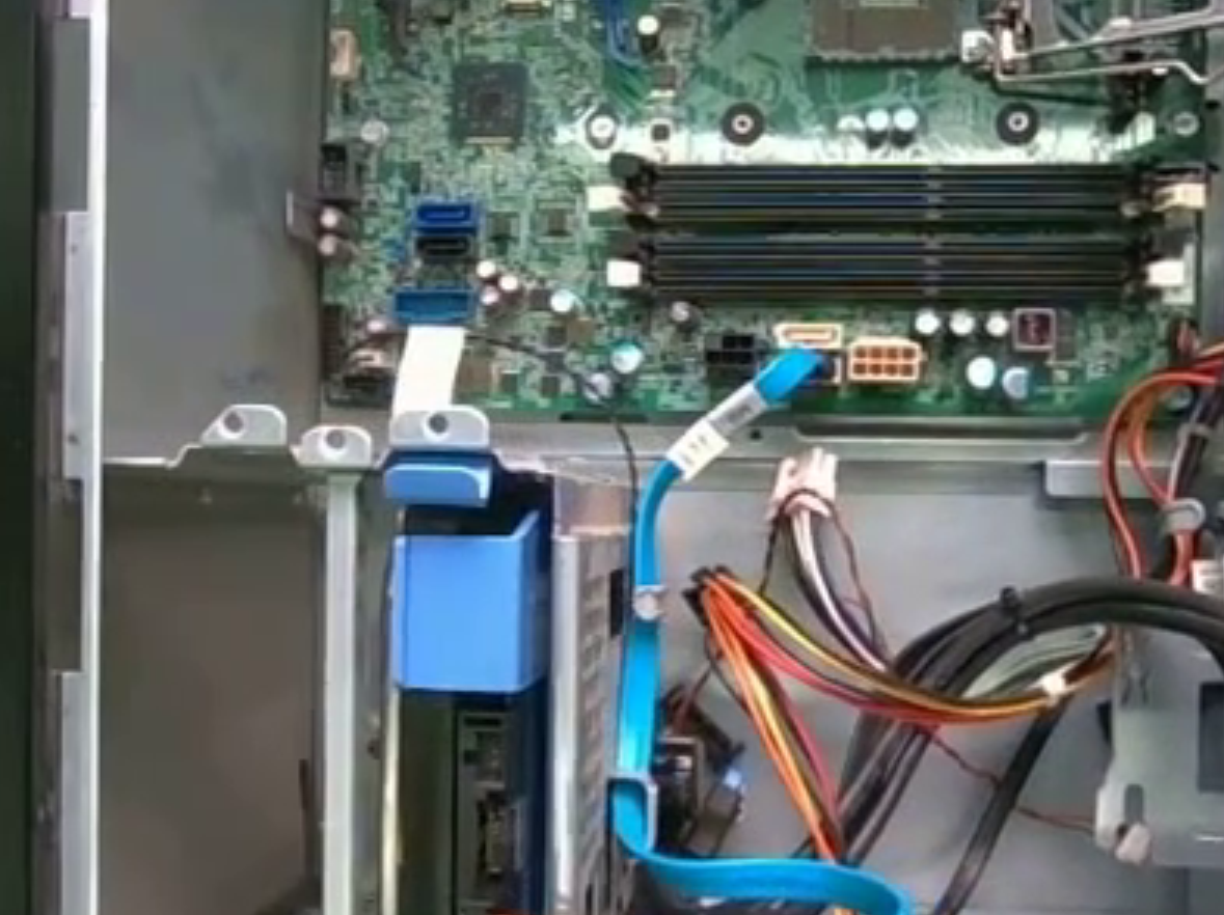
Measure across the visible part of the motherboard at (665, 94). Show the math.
Actual size ≈ 24.3 cm
Edges: (331, 94), (1209, 94)
Size in pixels = 1209 − 331 = 878 px
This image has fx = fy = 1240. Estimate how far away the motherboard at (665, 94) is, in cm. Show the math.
Depth = focal length × actual size / size in pixels = 1240 × 24.3 / 878 = 34.3 cm
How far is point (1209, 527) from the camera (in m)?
0.30
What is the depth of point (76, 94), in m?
0.20
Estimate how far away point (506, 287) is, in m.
0.34
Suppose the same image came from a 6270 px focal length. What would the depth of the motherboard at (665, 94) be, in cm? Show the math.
Depth = focal length × actual size / size in pixels = 6270 × 24.3 / 878 = 173.5 cm
